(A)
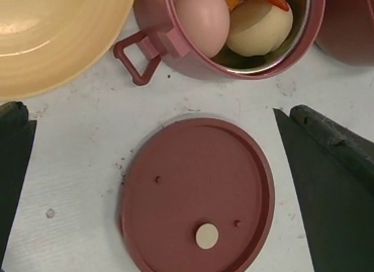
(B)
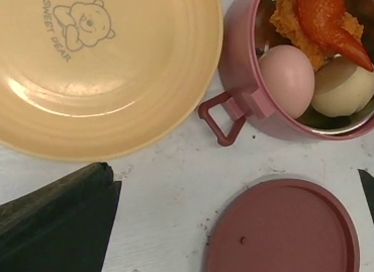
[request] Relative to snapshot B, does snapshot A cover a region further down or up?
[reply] down
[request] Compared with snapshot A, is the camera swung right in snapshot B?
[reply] no
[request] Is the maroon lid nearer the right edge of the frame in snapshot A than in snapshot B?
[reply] no
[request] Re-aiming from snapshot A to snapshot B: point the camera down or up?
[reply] up
